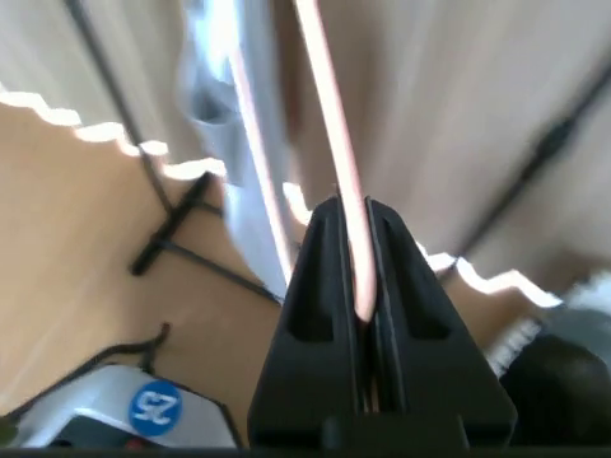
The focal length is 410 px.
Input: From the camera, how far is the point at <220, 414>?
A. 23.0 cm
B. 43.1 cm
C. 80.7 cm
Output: C
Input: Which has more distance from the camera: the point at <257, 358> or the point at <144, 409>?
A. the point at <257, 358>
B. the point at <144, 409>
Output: A
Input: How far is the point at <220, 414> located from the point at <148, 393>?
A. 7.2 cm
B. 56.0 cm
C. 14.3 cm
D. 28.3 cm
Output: C
